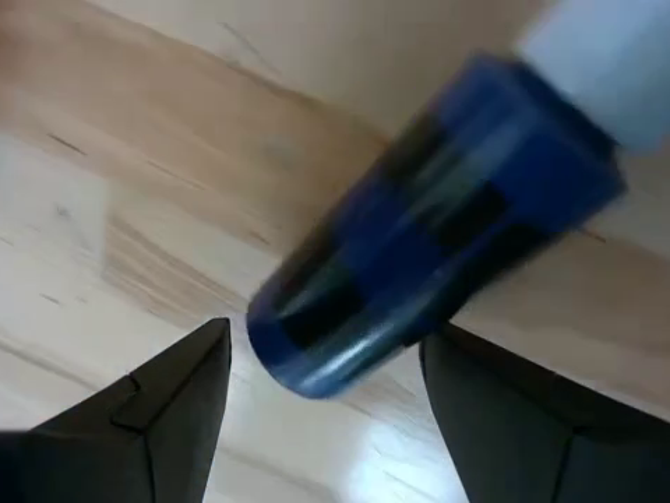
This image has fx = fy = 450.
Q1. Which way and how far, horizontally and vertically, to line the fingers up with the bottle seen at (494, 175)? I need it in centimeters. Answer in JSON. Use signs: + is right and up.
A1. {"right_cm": 2.3, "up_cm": 4.3}

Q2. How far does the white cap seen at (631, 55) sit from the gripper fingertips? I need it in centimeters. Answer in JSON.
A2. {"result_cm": 7.7}

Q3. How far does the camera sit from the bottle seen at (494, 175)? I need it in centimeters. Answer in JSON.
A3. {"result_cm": 7.0}

